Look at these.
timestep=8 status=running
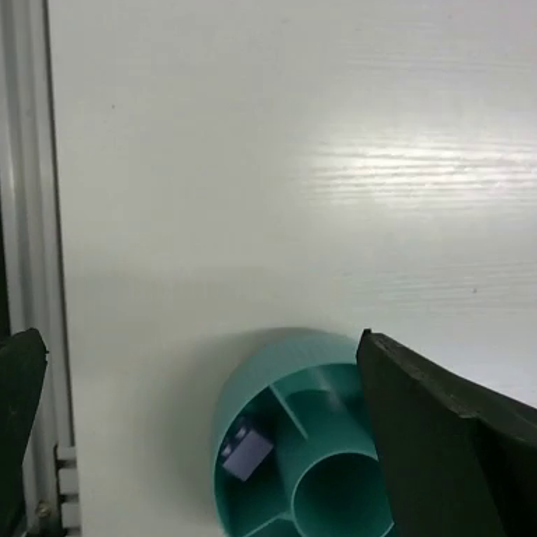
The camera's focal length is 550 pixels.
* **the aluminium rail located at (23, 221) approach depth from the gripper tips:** 22 centimetres
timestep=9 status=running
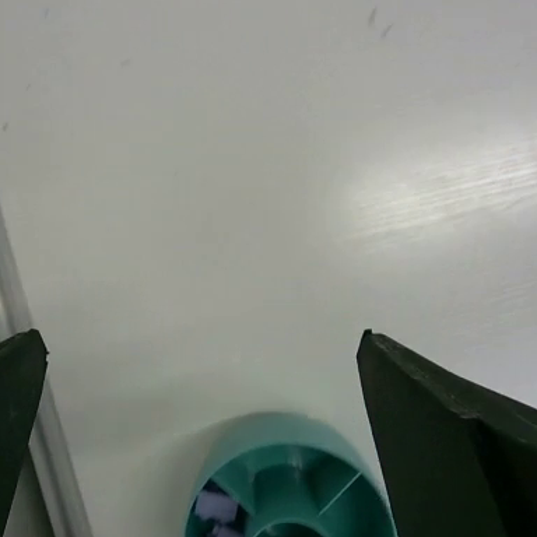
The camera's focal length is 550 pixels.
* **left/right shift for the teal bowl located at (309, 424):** right 7 centimetres
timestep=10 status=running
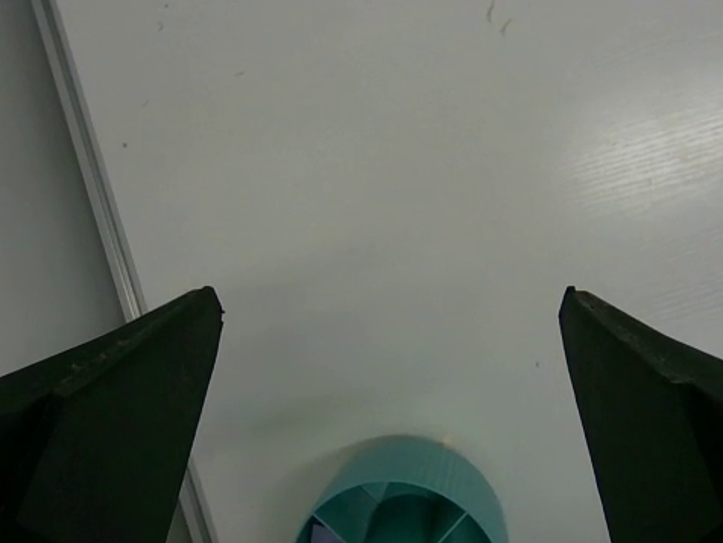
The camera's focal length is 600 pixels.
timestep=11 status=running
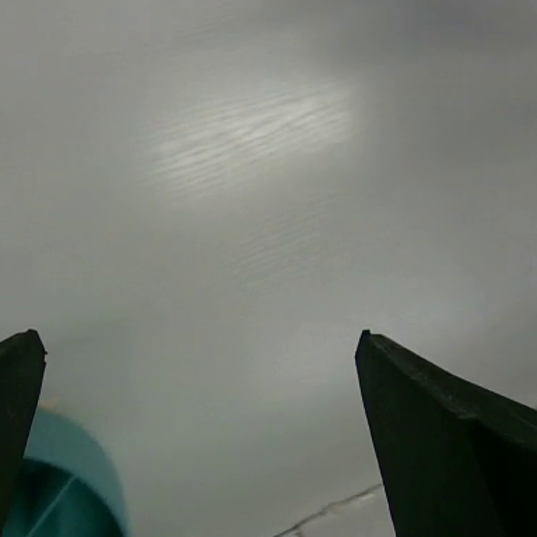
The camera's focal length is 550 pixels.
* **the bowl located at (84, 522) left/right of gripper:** left
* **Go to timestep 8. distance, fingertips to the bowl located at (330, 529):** 22 centimetres
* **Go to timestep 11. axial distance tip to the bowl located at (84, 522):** 3 centimetres
